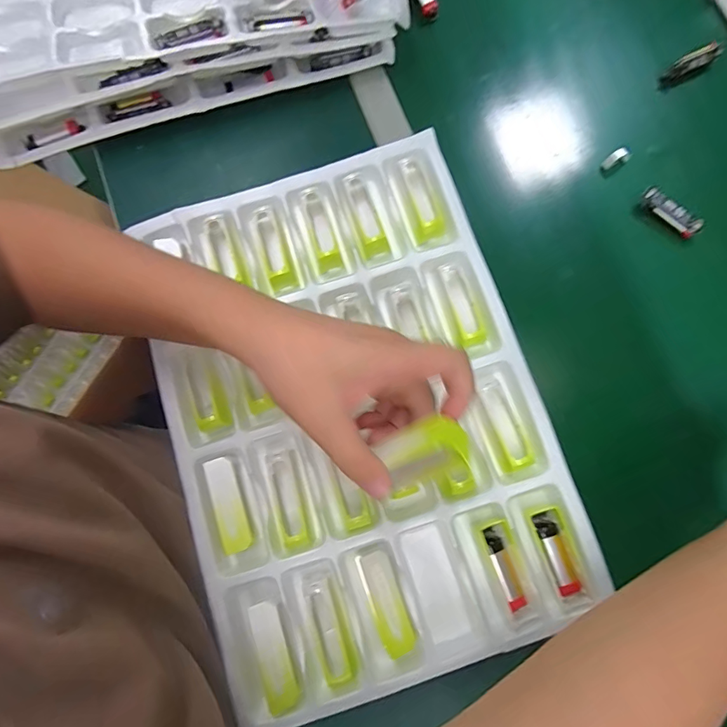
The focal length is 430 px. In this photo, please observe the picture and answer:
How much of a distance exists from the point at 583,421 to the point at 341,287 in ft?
1.219

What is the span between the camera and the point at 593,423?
561mm

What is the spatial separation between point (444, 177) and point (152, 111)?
32.6 centimetres

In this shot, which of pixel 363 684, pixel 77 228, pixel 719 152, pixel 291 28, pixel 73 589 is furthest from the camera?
pixel 719 152

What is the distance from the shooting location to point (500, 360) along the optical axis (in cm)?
38.7

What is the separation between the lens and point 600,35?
0.553 m

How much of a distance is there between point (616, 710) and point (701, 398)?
1.326ft

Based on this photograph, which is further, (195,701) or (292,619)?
(292,619)

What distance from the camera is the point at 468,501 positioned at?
364 millimetres

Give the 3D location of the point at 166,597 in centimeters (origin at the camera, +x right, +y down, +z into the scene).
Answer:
(-13.8, 16.4, 29.3)

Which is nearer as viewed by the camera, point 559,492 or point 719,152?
point 559,492

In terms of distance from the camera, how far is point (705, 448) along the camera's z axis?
0.505m

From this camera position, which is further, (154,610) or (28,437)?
(154,610)

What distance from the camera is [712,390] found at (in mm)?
515

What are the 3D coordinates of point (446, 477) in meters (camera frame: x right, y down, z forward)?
(0.070, 0.097, 0.362)

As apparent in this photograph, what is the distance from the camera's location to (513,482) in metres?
0.369

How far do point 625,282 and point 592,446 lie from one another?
20.8 cm

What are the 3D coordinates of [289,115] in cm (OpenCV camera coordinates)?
(-8.6, -28.7, 51.7)

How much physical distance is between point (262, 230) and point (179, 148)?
0.184m

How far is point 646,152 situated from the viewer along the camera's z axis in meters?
0.527

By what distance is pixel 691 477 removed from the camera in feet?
1.640

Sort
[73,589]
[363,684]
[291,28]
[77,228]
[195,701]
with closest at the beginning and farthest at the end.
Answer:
[73,589] → [195,701] → [77,228] → [363,684] → [291,28]

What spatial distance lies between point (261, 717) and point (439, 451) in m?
0.270
